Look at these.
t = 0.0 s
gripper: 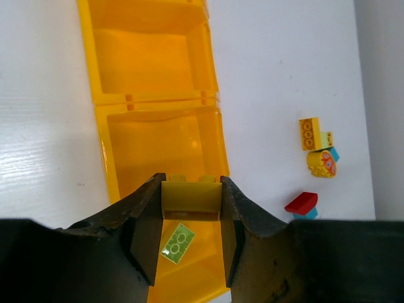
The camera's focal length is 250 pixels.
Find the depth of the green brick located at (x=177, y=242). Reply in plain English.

The distance from the camera to the green brick located at (x=177, y=242) is 33.4 centimetres.

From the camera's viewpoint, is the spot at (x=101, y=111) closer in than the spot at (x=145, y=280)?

no

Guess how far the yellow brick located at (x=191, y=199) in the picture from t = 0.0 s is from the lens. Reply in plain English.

The range from the camera to the yellow brick located at (x=191, y=199) in the picture from t = 0.0 s is 12.9 centimetres.

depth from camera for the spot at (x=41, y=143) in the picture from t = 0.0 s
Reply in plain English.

The range from the camera to the spot at (x=41, y=143) in the picture from t = 0.0 s is 27.8 centimetres.

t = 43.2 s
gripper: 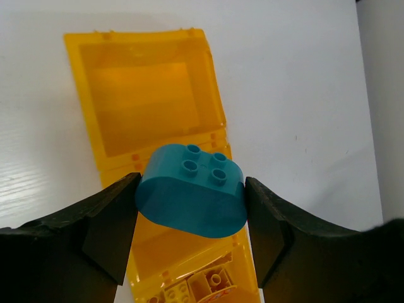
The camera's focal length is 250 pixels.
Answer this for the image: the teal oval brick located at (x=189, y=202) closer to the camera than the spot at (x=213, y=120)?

yes

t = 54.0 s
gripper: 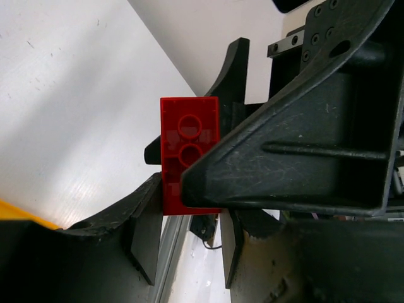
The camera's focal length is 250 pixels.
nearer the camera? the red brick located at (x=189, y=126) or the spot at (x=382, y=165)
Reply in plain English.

For the red brick located at (x=189, y=126) versus the spot at (x=382, y=165), closer to the camera is the spot at (x=382, y=165).

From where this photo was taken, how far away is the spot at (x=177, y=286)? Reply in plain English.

The spot at (x=177, y=286) is at a depth of 50.0 centimetres.

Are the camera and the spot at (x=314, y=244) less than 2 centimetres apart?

no

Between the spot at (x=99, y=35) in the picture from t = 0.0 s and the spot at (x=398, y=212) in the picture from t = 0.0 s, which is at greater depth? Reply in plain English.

Of the pair the spot at (x=99, y=35) in the picture from t = 0.0 s and the spot at (x=398, y=212) in the picture from t = 0.0 s, the one farther out is the spot at (x=398, y=212) in the picture from t = 0.0 s.

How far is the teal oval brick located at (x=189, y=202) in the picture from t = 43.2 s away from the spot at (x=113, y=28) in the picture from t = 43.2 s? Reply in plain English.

A straight line from the teal oval brick located at (x=189, y=202) in the picture from t = 43.2 s to the spot at (x=113, y=28) in the picture from t = 43.2 s would be 26.3 centimetres long.

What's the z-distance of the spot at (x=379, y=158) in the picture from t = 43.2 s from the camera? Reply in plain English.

The depth of the spot at (x=379, y=158) in the picture from t = 43.2 s is 63.8 centimetres.

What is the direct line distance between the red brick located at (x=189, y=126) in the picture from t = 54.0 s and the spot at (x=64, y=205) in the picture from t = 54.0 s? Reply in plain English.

distance from the red brick located at (x=189, y=126) in the picture from t = 54.0 s to the spot at (x=64, y=205) in the picture from t = 54.0 s is roughly 29.8 centimetres

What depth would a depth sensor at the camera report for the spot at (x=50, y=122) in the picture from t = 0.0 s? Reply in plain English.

By my estimate, the spot at (x=50, y=122) in the picture from t = 0.0 s is 28.3 centimetres from the camera.

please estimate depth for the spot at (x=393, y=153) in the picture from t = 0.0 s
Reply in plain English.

The range from the camera to the spot at (x=393, y=153) in the picture from t = 0.0 s is 62.9 centimetres.

